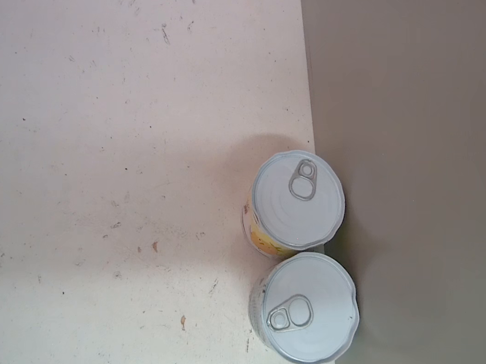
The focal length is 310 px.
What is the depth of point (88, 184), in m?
0.260
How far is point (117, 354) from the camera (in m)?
0.238
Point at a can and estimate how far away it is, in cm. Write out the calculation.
Position in the image: (303, 298)
Opposite edges: (272, 269), (343, 352)
Apparent span = √((343 - 272)² + (352 - 269)²) = 109 px
Actual span ≈ 7.5 cm
Depth = focal length · actual span / apparent span = 310 · 7.5 / 109 = 21.3 cm
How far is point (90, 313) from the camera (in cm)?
24.0
